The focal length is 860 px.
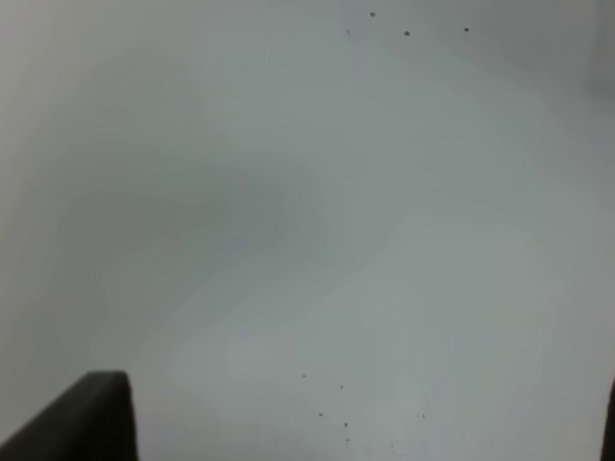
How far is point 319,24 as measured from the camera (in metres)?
0.472

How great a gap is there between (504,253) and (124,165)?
0.616 ft

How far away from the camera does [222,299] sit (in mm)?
391

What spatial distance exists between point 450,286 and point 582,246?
6.9cm

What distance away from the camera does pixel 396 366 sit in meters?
0.378

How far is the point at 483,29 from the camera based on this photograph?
0.474 m

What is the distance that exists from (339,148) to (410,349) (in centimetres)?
11.1

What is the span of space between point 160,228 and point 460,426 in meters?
0.163

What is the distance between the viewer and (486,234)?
1.350 feet

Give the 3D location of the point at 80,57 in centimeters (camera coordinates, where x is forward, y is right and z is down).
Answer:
(45.4, -11.7, -9.0)

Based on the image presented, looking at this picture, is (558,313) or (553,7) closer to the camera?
(558,313)

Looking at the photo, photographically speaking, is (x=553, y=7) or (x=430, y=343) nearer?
(x=430, y=343)

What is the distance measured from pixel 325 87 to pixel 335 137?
32 mm

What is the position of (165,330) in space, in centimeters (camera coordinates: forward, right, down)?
(38.4, -6.2, 4.4)

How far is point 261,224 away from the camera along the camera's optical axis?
0.410 metres

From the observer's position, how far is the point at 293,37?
46.7 cm

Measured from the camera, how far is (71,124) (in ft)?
1.424

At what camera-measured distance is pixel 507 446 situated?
0.362m

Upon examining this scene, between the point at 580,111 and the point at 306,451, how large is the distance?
0.751ft

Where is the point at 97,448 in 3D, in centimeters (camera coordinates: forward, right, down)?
(10.7, -2.5, 2.7)
